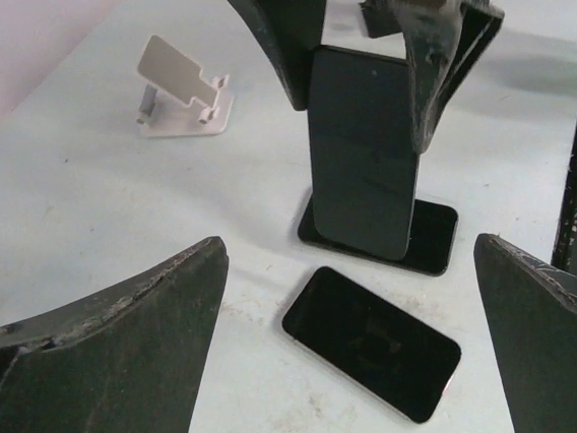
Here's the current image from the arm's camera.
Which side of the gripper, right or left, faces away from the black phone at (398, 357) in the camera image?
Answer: left
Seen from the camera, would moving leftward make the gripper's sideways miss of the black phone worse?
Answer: yes
